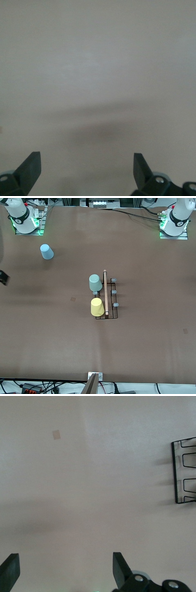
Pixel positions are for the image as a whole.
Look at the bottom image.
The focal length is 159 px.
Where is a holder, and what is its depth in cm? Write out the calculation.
Position in the image: (190, 469)
Endpoints: (188, 438), (188, 502)
Size in pixels = 502 − 438 = 64 px
True size ≈ 22.8 cm
Distance = focal length × true size / size in pixels = 159 × 22.8 / 64 = 56.6 cm
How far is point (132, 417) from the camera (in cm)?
53.6
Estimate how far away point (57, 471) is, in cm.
56.9
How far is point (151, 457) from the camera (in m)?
0.56
